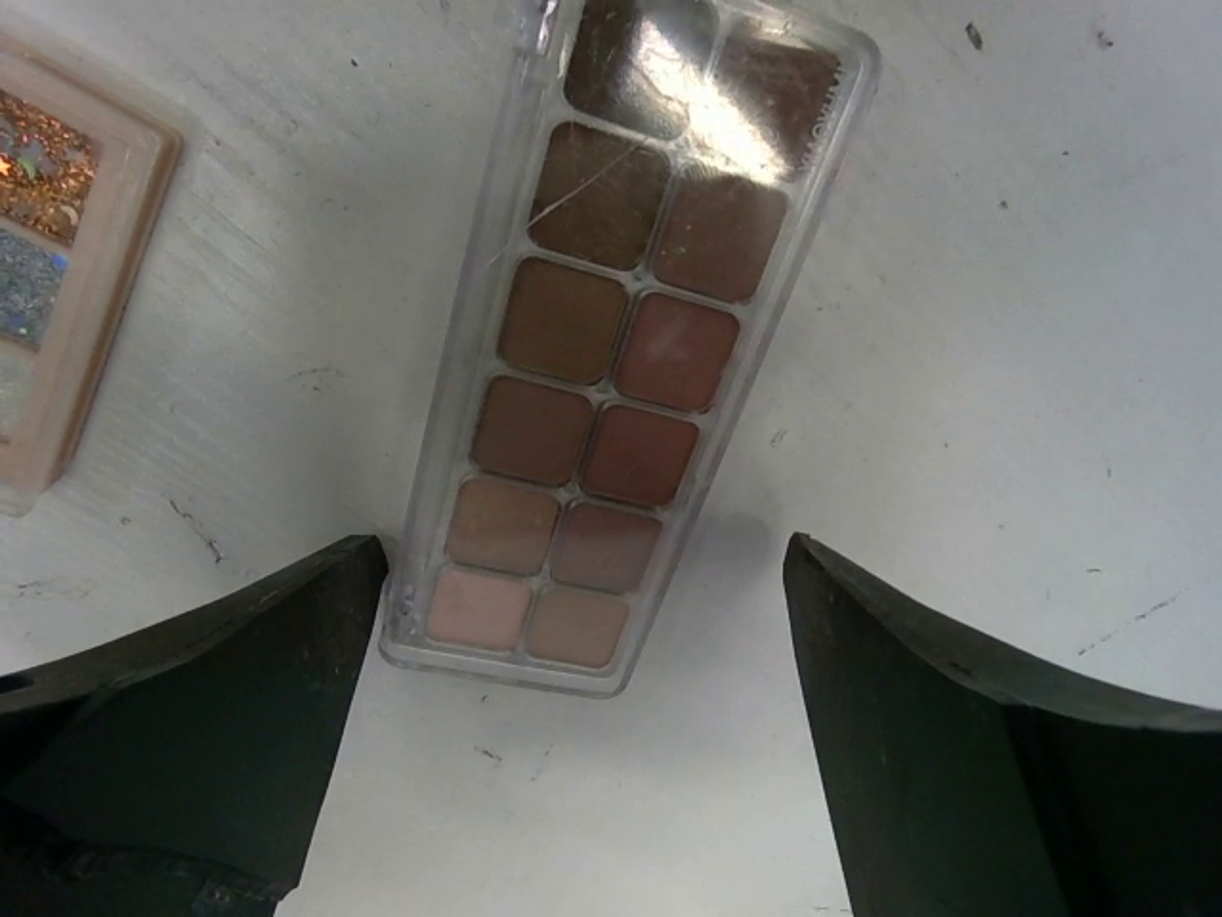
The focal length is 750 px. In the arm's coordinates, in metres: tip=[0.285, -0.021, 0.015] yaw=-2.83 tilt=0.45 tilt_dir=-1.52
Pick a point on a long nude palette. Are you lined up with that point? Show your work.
Long nude palette: pixel (669, 148)
Going straight down, the gripper lands at: (579, 553)
Gap right in the image ≈ 0.015 m
Gap up in the image ≈ 0.075 m
Image right, in the arm's axes = (cos(yaw), sin(yaw)) = (cos(-2.83), sin(-2.83)) = (-0.952, -0.307)
Image up, in the arm's axes = (-sin(yaw), cos(yaw)) = (0.307, -0.952)
Move = gap right × image right + gap up × image up = 0.015 × (-0.952, -0.307) + 0.075 × (0.307, -0.952) = (0.009, -0.076) m
Target = tip + move = (0.285, -0.021) + (0.009, -0.076) = (0.294, -0.097) m
Distance to move = √(0.009² + (-0.076)²) = 0.077 m
Lined up (within 0.02 m)? 0.077 ≥ 0.02, so no
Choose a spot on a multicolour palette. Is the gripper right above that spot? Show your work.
Multicolour palette: pixel (86, 163)
Going straight down, the gripper lands at: (579, 553)
Gap right in the image ≈ -0.072 m
Gap up in the image ≈ 0.073 m
Image right, in the arm's axes = (cos(yaw), sin(yaw)) = (cos(-2.83), sin(-2.83)) = (-0.952, -0.307)
Image up, in the arm's axes = (-sin(yaw), cos(yaw)) = (0.307, -0.952)
Move = gap right × image right + gap up × image up = -0.072 × (-0.952, -0.307) + 0.073 × (0.307, -0.952) = (0.091, -0.047) m
Target = tip + move = (0.285, -0.021) + (0.091, -0.047) = (0.376, -0.068) m
Distance to move = √(0.091² + (-0.047)²) = 0.102 m
Lined up (within 0.02 m)? 0.102 ≥ 0.02, so no
